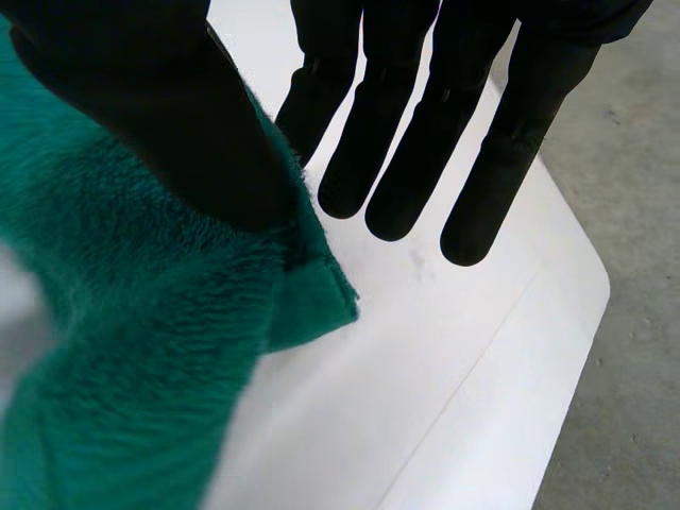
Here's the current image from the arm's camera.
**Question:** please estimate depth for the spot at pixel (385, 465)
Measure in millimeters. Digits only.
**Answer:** 295

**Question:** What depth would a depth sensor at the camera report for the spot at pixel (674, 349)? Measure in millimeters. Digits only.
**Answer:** 648

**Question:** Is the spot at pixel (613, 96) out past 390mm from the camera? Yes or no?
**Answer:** Yes

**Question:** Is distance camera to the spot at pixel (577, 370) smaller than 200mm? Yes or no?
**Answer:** No

